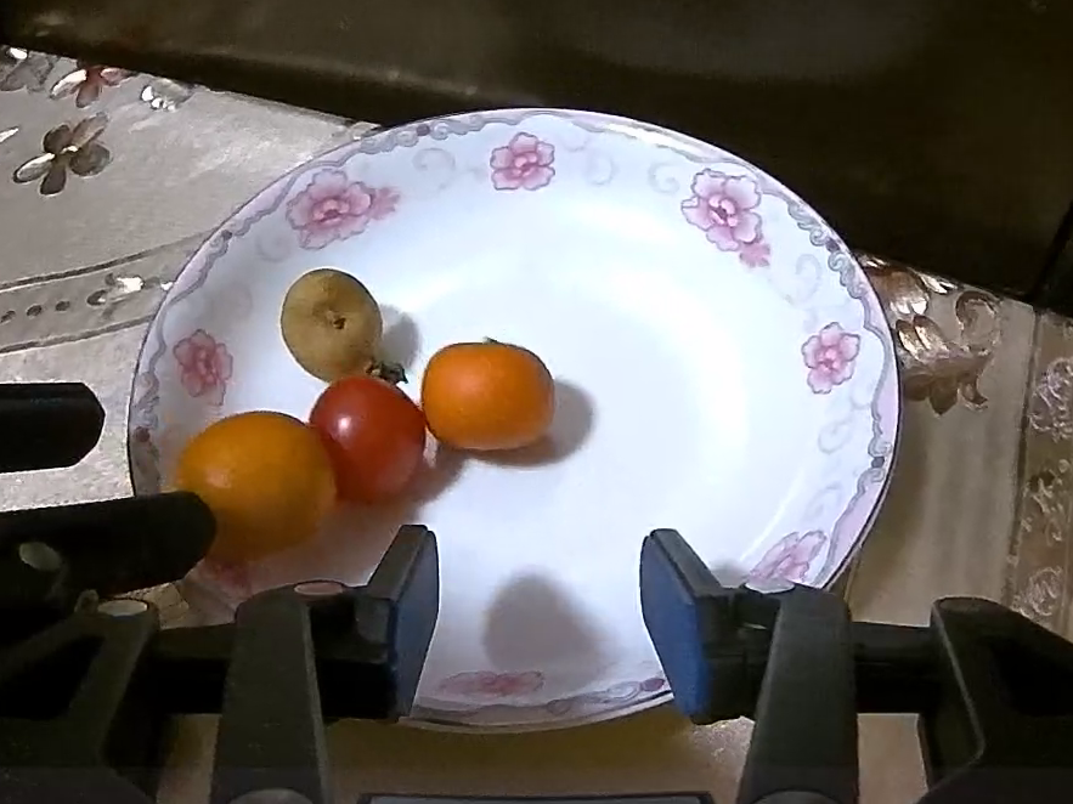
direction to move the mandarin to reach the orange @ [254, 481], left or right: left
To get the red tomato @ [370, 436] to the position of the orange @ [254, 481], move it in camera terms 1.9 centimeters left, 0.7 centimeters down and 2.5 centimeters back.
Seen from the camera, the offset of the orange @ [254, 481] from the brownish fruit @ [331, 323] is 0.5 centimeters left, 3.2 centimeters down and 4.7 centimeters back.
